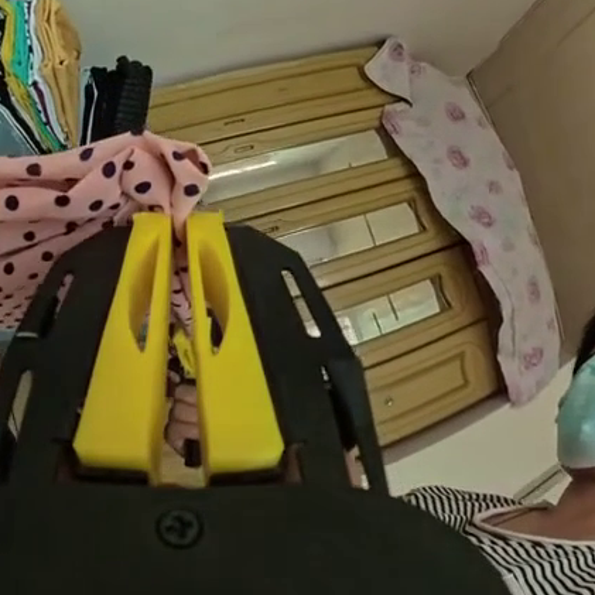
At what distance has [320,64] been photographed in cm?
229.9

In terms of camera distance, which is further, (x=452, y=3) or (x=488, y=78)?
(x=488, y=78)

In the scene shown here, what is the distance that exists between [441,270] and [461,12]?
1808 mm

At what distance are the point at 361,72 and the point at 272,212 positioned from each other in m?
1.152

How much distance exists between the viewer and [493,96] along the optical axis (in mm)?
3059

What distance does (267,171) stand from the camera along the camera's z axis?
7.208 ft

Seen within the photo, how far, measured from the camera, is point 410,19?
2.238m

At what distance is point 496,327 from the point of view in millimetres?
2490

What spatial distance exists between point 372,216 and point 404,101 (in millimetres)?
822

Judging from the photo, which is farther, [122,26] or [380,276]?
[380,276]

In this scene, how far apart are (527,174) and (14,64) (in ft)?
11.125

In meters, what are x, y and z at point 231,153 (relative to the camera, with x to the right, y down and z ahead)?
(-0.353, -0.812, 2.128)

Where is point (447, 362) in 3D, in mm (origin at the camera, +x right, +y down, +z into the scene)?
(944, 414, 2469)

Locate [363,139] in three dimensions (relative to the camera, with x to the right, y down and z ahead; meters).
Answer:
(0.445, -0.944, 2.346)

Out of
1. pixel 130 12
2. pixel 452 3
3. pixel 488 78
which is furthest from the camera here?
pixel 488 78

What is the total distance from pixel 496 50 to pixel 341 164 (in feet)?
6.869

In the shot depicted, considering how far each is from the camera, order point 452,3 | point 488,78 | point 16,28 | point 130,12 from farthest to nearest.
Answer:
point 488,78
point 452,3
point 130,12
point 16,28

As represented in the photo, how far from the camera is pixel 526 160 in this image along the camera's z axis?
2.880 metres

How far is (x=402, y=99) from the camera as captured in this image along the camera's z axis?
7.860ft

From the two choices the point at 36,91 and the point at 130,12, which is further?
the point at 130,12

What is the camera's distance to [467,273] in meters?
2.520

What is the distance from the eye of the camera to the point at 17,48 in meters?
0.851

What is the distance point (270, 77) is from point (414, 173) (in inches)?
42.49
